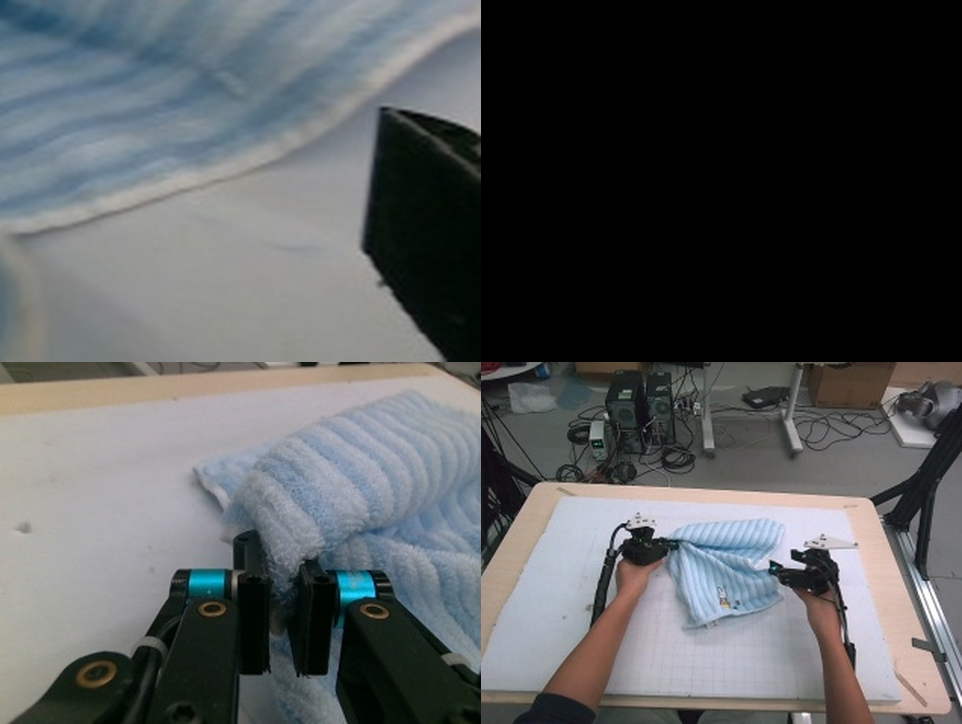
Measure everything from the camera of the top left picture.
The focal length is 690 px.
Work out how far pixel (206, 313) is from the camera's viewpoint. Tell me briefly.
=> Roughly 177 mm from the viewpoint.
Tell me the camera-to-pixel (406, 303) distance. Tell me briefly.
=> Pixel (406, 303) sits about 104 mm away.
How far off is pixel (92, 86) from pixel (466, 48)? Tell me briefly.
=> It's about 121 mm.
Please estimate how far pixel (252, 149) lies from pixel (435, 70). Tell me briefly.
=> Roughly 66 mm.
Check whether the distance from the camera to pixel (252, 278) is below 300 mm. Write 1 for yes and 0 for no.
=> 1
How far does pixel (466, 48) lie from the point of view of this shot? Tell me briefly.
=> That's 237 mm.
